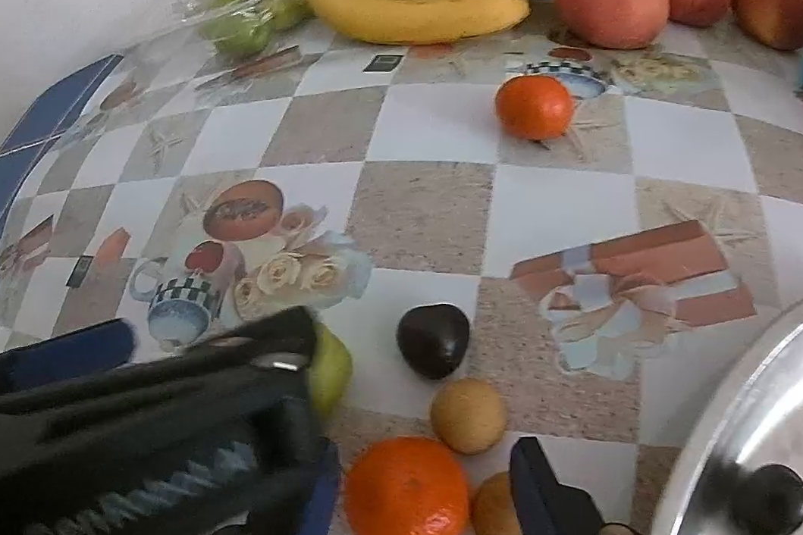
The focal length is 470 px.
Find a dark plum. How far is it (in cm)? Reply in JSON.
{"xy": [434, 340], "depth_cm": 16.4}
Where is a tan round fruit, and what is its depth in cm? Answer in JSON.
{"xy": [468, 416], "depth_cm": 14.7}
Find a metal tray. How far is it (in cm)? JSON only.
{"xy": [726, 416], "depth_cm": 11.8}
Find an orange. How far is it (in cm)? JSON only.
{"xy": [407, 499], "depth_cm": 12.9}
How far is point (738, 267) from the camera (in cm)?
16.6
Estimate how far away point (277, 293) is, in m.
0.207
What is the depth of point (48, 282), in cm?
25.8
